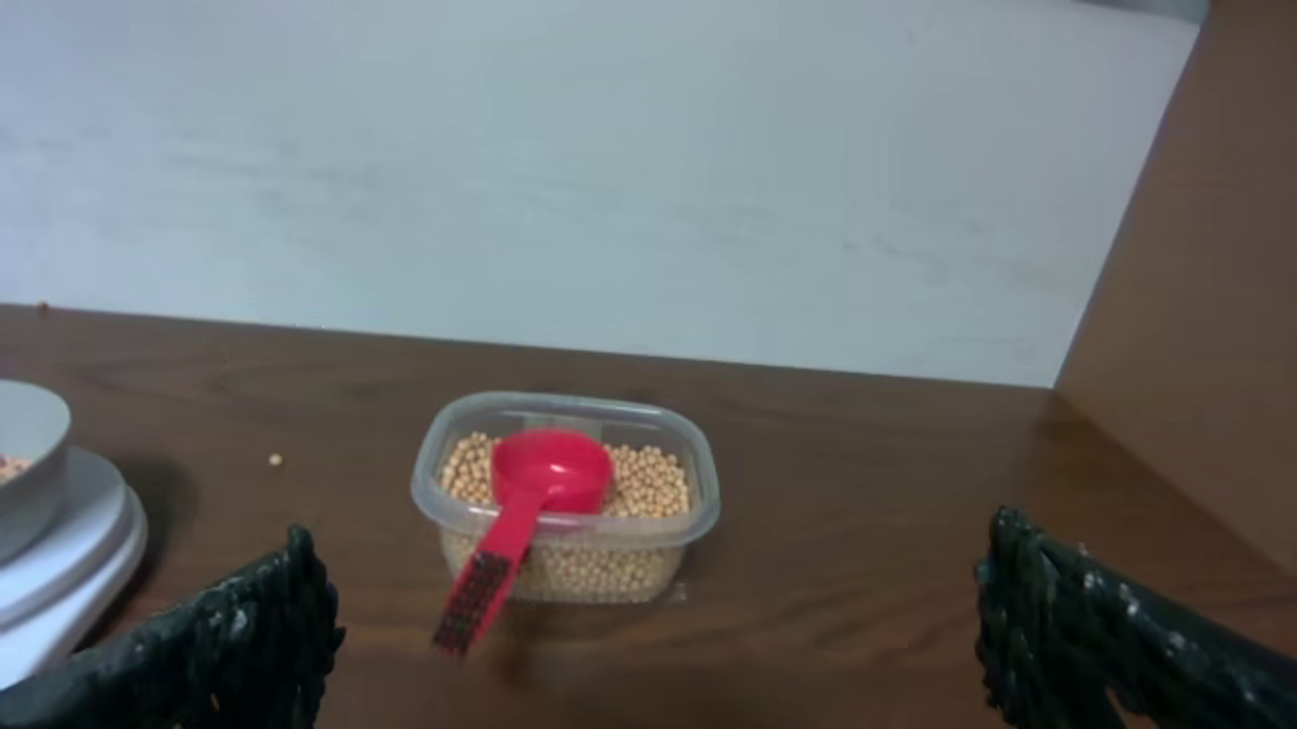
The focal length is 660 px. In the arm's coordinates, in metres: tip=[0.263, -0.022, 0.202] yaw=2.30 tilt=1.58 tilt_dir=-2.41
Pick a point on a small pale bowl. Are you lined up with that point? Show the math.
Small pale bowl: pixel (33, 408)
Spot straight below the gripper: below the picture
Offset right in the picture ≈ -0.285 m
Offset up in the picture ≈ 0.205 m
Picture right, in the arm's axes = (cos(yaw), sin(yaw)) = (cos(2.30), sin(2.30)) = (-0.666, 0.746)
Picture up, in the arm's axes = (-sin(yaw), cos(yaw)) = (-0.746, -0.666)
Move = offset right × picture right + offset up × picture up = -0.285 × (-0.666, 0.746) + 0.205 × (-0.746, -0.666) = (0.037, -0.349) m
Target = tip + move = (0.263, -0.022) + (0.037, -0.349) = (0.300, -0.371) m
Distance to move = √(0.037² + (-0.349)²) = 0.351 m
Lined up (within 0.02 m)? 0.351 ≥ 0.02, so no
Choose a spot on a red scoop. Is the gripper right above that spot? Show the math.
Red scoop: pixel (552, 464)
Spot straight below the gripper: below the picture
Offset right in the picture ≈ -0.036 m
Offset up in the picture ≈ 0.242 m
Picture right, in the arm's axes = (cos(yaw), sin(yaw)) = (cos(2.30), sin(2.30)) = (-0.666, 0.746)
Picture up, in the arm's axes = (-sin(yaw), cos(yaw)) = (-0.746, -0.666)
Move = offset right × picture right + offset up × picture up = -0.036 × (-0.666, 0.746) + 0.242 × (-0.746, -0.666) = (-0.157, -0.188) m
Target = tip + move = (0.263, -0.022) + (-0.157, -0.188) = (0.106, -0.210) m
Distance to move = √((-0.157)² + (-0.188)²) = 0.245 m
Lined up (within 0.02 m)? 0.245 ≥ 0.02, so no
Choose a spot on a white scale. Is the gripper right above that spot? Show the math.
White scale: pixel (65, 576)
Spot straight below the gripper: below the picture
Offset right in the picture ≈ -0.237 m
Offset up in the picture ≈ 0.149 m
Picture right, in the arm's axes = (cos(yaw), sin(yaw)) = (cos(2.30), sin(2.30)) = (-0.666, 0.746)
Picture up, in the arm's axes = (-sin(yaw), cos(yaw)) = (-0.746, -0.666)
Move = offset right × picture right + offset up × picture up = -0.237 × (-0.666, 0.746) + 0.149 × (-0.746, -0.666) = (0.047, -0.276) m
Target = tip + move = (0.263, -0.022) + (0.047, -0.276) = (0.310, -0.298) m
Distance to move = √(0.047² + (-0.276)²) = 0.280 m
Lined up (within 0.02 m)? 0.280 ≥ 0.02, so no
